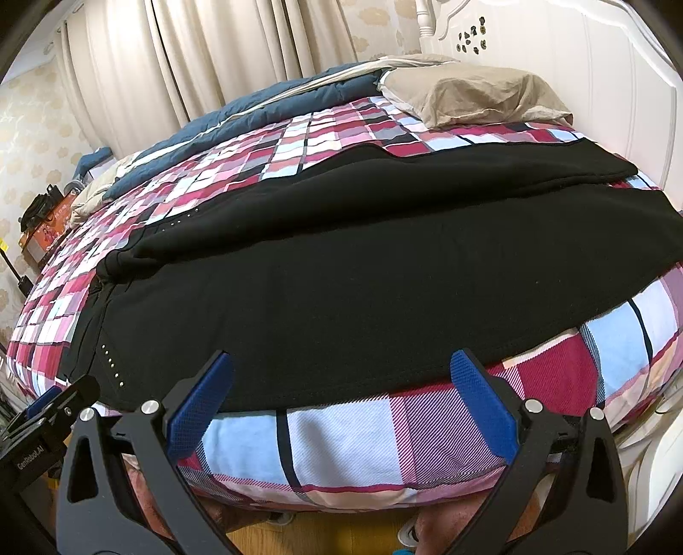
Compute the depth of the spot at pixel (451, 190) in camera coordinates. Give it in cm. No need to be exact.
23
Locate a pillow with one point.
(469, 94)
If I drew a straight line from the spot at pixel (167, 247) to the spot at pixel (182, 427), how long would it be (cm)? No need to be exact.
27
